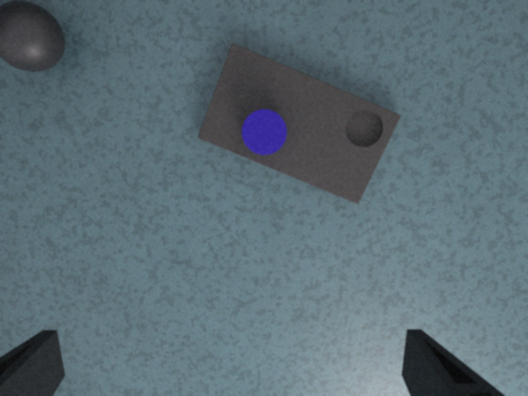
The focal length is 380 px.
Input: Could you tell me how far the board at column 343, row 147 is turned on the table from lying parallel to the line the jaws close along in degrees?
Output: approximately 23°
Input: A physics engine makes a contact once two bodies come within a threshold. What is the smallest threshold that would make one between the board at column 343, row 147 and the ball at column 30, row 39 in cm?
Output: approximately 10.9 cm
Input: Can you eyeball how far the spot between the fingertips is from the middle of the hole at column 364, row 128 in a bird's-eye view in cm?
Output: approximately 9.8 cm
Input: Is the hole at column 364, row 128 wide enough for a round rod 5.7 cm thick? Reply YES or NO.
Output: NO
